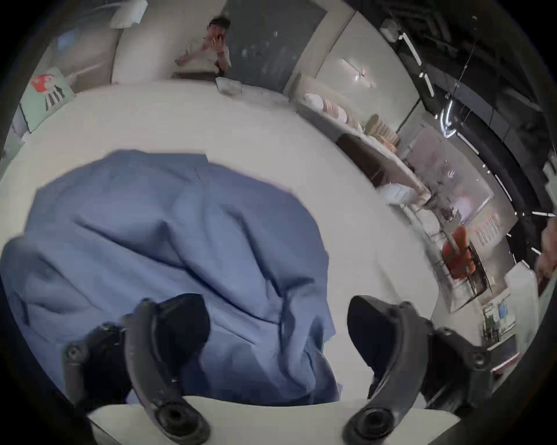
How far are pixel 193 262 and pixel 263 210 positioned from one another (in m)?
0.112

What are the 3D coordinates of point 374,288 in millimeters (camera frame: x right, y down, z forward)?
(153, 106, 220)

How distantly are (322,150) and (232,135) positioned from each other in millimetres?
327

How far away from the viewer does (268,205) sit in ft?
0.748

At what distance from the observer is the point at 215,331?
0.375ft

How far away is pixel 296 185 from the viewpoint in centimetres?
30.1

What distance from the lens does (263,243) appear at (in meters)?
0.185

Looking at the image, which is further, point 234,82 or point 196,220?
point 234,82

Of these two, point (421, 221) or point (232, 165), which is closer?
point (232, 165)

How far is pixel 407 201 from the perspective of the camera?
2107mm

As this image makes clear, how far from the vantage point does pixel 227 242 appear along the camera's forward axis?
6.64 inches

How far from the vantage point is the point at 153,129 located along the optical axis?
0.238 m

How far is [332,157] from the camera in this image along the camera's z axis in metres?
0.529

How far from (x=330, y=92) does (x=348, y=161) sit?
2.805 metres

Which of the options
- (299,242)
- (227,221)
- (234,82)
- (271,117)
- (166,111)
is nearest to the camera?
(227,221)

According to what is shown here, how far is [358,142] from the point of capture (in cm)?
144.2

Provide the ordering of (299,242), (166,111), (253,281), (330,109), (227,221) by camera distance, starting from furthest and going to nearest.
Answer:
1. (330,109)
2. (166,111)
3. (299,242)
4. (227,221)
5. (253,281)

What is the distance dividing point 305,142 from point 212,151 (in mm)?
347

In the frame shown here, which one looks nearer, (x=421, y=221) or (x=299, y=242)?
(x=299, y=242)

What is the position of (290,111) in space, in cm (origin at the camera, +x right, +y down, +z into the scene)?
(6.6, -64.1, 81.6)

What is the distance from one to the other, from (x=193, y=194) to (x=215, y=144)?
15.3 cm

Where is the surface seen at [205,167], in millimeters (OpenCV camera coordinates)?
(-110, -83, 224)

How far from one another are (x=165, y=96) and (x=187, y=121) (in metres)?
0.286
